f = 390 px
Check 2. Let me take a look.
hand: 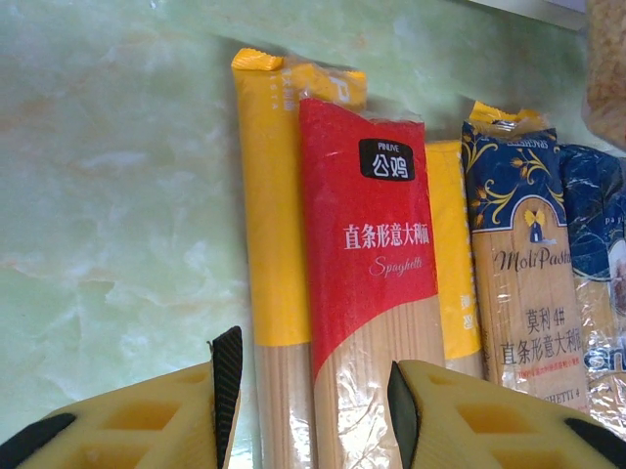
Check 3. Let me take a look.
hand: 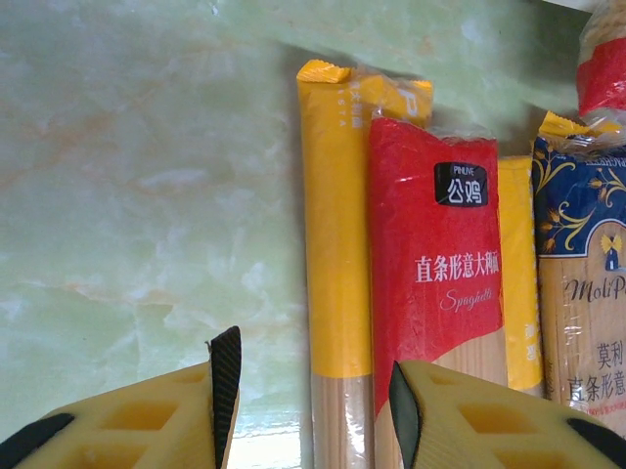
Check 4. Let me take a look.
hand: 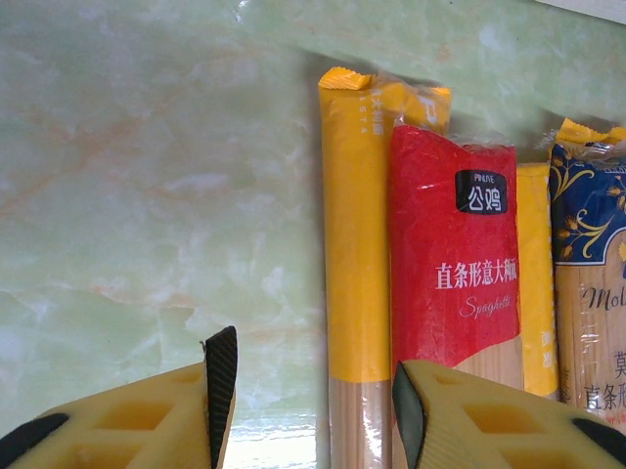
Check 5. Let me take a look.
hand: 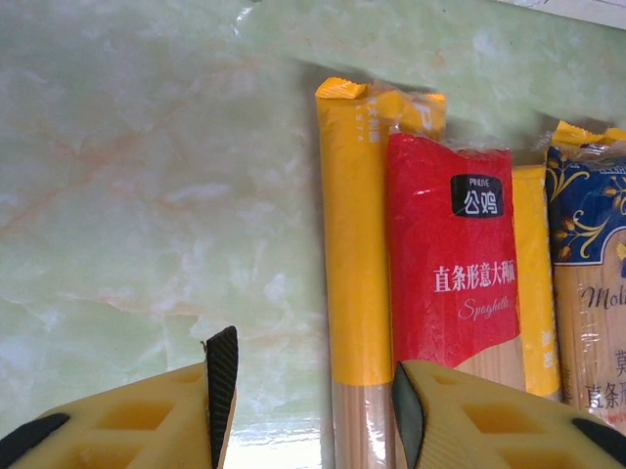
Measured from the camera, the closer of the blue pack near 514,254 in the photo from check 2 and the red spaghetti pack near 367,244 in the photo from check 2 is the red spaghetti pack.
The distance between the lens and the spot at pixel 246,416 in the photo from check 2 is twenty-one centimetres.
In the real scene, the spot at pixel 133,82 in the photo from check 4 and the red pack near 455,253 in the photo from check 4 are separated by seventeen centimetres, point to point.
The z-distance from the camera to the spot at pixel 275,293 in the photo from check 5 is twenty centimetres.
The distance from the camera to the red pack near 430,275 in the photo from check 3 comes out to seventeen centimetres.
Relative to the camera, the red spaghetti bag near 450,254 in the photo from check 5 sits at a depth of eighteen centimetres.
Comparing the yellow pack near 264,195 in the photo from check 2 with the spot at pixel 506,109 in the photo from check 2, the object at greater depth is the spot at pixel 506,109 in the photo from check 2.
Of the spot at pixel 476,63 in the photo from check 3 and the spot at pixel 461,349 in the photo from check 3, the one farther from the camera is the spot at pixel 476,63 in the photo from check 3.
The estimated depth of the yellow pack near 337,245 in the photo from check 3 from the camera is eighteen centimetres.
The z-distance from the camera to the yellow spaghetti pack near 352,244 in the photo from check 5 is nineteen centimetres.
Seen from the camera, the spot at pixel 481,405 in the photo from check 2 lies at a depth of seven centimetres.
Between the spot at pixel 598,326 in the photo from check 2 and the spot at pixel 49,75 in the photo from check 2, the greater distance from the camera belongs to the spot at pixel 598,326 in the photo from check 2.
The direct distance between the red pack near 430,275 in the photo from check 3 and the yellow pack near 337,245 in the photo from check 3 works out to four centimetres.
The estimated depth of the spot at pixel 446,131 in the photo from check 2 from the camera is twenty-nine centimetres.
